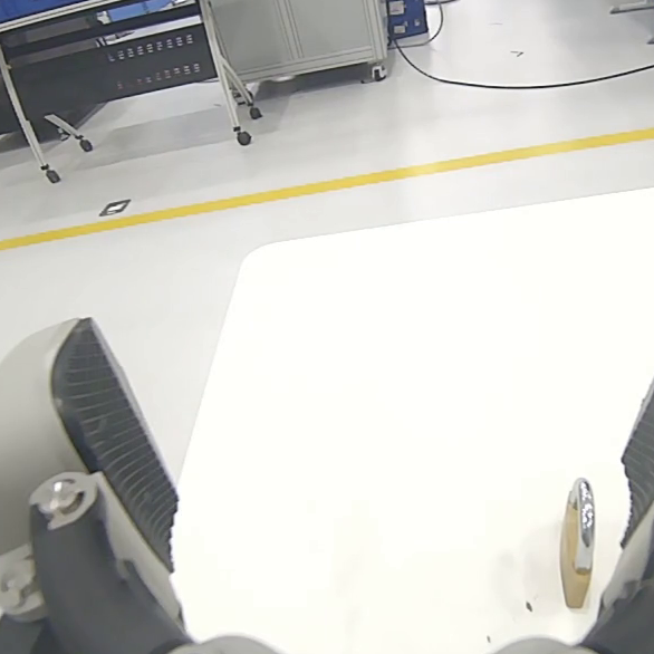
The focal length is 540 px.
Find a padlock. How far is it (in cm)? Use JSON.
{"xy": [580, 542], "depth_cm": 24.2}
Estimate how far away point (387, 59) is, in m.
3.206
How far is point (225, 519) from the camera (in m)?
0.327
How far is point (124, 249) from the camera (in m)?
2.071
